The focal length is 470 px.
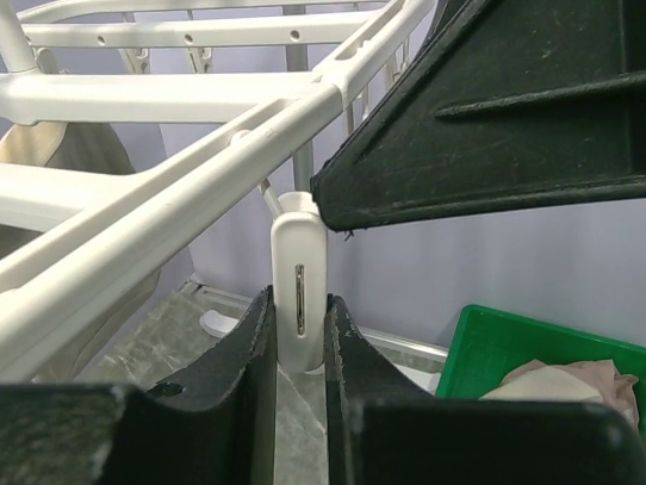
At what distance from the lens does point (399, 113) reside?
0.105m

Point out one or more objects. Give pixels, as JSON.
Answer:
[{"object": "hanger", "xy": [160, 93]}]

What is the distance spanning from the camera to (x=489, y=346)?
2.187 ft

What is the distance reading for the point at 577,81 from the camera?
0.101 m

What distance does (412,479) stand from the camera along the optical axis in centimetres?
3.0

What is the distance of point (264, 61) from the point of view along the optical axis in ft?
1.969

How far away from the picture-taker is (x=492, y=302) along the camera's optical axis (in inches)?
25.69

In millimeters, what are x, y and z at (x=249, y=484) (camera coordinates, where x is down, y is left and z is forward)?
(41, 12, 78)

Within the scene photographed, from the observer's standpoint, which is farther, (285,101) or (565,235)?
(565,235)

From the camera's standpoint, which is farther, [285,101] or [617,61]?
[285,101]

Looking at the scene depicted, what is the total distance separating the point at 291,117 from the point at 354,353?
0.073 meters

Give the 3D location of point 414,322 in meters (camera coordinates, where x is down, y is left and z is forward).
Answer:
(0.125, -0.142, 0.727)

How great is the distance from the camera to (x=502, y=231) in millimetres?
592

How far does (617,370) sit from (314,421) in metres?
0.401

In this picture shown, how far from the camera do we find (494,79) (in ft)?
0.337

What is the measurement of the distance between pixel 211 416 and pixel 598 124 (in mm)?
99

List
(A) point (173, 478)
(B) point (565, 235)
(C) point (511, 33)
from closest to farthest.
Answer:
1. (A) point (173, 478)
2. (C) point (511, 33)
3. (B) point (565, 235)

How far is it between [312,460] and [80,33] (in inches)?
18.95
